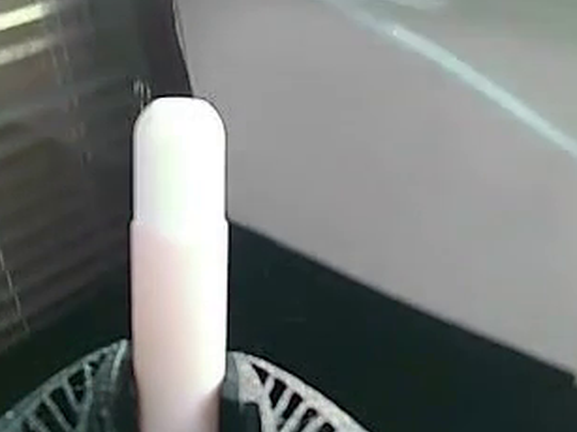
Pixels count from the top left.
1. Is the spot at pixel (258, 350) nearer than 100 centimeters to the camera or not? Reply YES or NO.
YES.
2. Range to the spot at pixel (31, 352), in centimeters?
68.6 centimeters.
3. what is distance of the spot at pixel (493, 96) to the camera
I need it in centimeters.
50.7 centimeters.
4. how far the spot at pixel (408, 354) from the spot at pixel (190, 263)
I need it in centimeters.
50.6 centimeters.
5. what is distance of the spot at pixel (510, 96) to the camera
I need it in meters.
0.497 meters.
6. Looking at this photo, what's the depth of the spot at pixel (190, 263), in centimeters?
13.1 centimeters.
